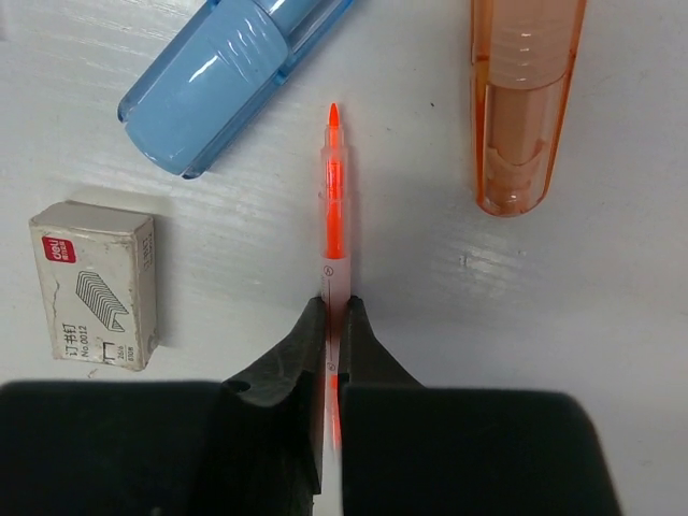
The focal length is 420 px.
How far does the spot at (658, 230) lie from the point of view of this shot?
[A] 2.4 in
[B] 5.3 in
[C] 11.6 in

B

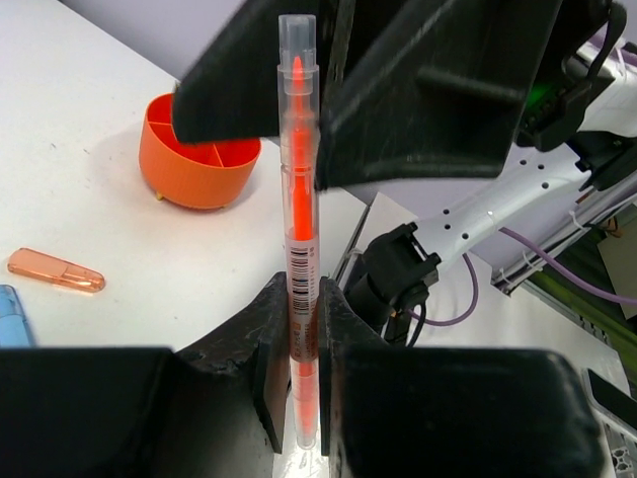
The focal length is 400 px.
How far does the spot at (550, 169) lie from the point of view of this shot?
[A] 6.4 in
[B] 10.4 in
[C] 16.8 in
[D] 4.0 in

C

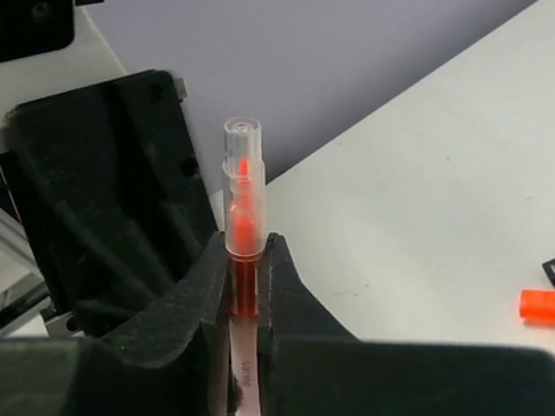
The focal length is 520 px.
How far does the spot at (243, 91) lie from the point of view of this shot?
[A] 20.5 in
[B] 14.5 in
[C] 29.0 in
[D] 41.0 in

C

